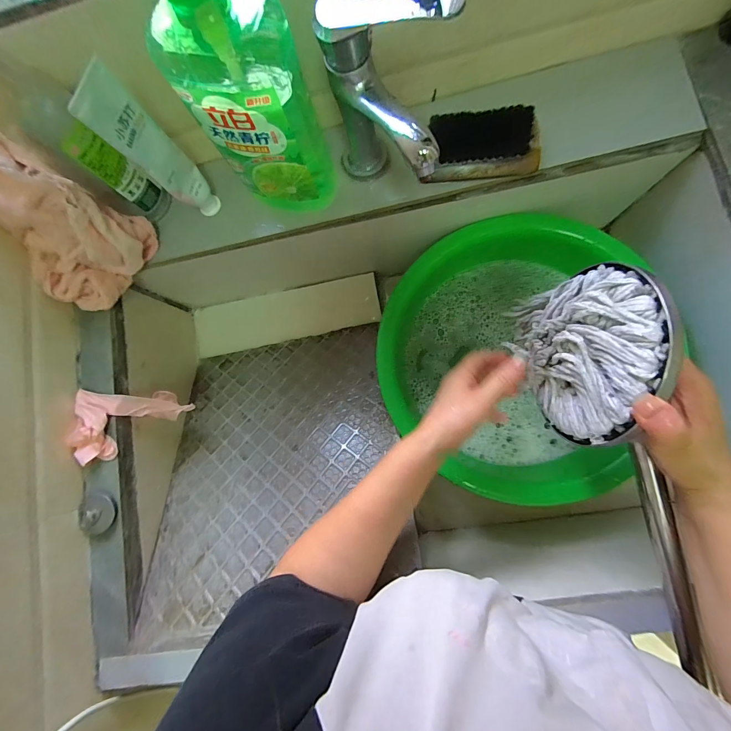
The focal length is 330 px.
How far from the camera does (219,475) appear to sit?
47.0cm

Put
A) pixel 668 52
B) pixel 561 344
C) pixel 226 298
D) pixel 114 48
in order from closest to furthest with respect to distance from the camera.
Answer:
pixel 561 344
pixel 114 48
pixel 668 52
pixel 226 298

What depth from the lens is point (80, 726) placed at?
0.33 metres

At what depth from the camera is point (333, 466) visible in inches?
17.39

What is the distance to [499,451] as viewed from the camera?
488 millimetres

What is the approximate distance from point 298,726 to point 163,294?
1.824ft

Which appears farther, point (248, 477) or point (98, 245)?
point (248, 477)

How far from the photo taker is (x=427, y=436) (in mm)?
312

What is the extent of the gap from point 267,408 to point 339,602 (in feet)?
1.03

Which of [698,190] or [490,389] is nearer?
[490,389]

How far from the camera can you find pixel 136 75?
332 millimetres

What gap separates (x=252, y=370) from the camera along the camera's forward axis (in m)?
0.57

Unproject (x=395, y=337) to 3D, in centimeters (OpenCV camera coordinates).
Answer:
(4.2, -3.9, 46.8)

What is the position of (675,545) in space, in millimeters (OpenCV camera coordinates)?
(269, 157, 290)

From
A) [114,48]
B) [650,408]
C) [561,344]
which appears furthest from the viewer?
[114,48]

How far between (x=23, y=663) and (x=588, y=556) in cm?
59.1

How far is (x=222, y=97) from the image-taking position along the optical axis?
10.06 inches

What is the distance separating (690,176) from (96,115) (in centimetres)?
63.1

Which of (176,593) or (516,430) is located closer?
(176,593)

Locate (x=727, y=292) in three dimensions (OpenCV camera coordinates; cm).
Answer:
(41.8, -8.4, 38.5)

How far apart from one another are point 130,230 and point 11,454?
0.27m

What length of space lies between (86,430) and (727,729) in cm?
57.2

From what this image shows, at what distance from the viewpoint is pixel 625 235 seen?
533 millimetres
